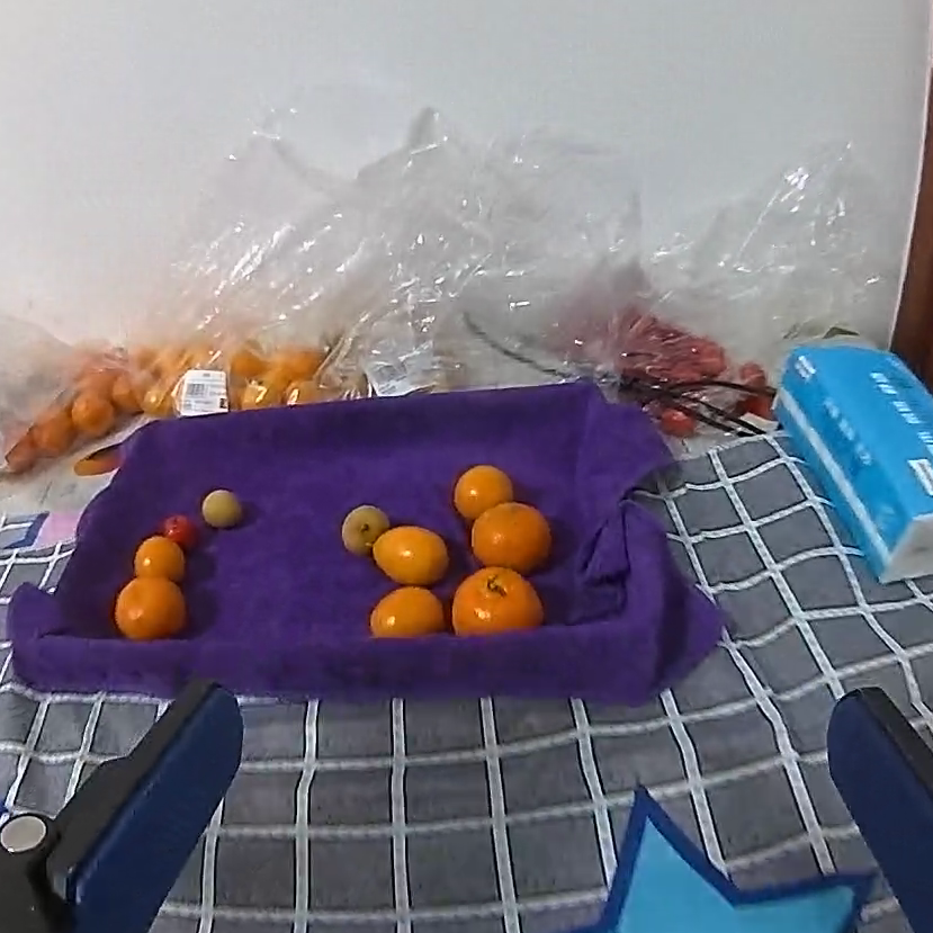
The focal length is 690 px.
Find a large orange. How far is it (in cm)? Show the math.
Location: (512, 535)
Endpoints: (473, 526), (550, 545)
Span in pixels = √((550 − 473)² + (545 − 526)²) = 79 px
Physical span ≈ 4.2 cm
Depth = focal length × physical span / span in pixels = 690 × 4.2 / 79 = 36.7 cm
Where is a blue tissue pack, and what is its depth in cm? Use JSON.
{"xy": [913, 490], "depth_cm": 32.4}
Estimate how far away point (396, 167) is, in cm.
47.8
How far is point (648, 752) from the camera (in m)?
0.282
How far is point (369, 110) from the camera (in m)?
0.470
